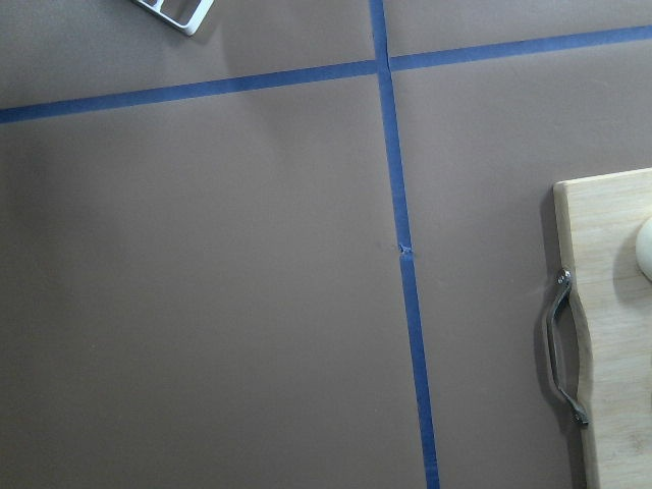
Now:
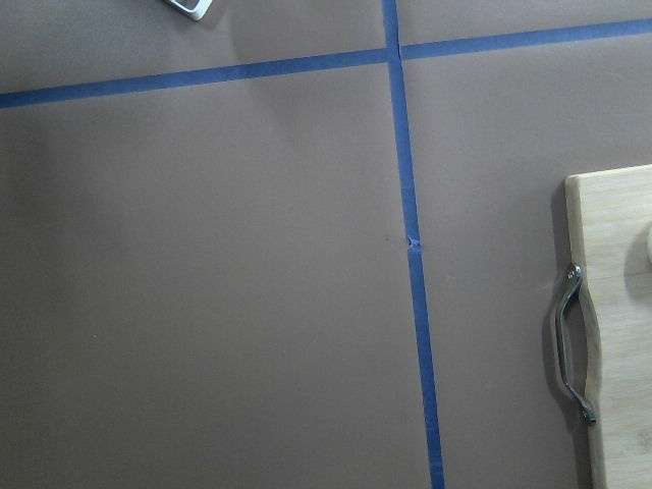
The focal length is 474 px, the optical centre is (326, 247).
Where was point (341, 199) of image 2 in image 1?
[334, 208]
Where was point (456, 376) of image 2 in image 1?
[450, 381]
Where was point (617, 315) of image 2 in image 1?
[607, 318]
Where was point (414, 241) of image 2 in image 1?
[405, 249]
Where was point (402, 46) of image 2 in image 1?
[391, 57]
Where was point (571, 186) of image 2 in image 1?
[559, 193]
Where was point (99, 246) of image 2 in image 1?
[96, 257]
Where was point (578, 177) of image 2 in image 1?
[565, 184]
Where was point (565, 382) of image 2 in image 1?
[558, 386]
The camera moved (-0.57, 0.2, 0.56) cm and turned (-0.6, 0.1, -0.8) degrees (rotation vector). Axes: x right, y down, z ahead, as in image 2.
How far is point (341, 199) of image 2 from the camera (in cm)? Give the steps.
In image 1: (334, 208)
Lens distortion: small
Without the rotation = (334, 208) rotated by (0.6, -0.1, 0.8) degrees = (334, 203)
Parallax in x = 334 - 341 = -7 px, too small to triangulate
Depth: about 33.5 cm
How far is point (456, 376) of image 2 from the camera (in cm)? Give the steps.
In image 1: (450, 381)
Lens distortion: small
Without the rotation = (450, 381) rotated by (0.6, -0.1, 0.8) degrees = (447, 377)
Parallax in x = 447 - 456 = -9 px, too small to triangulate
Depth: about 34.3 cm
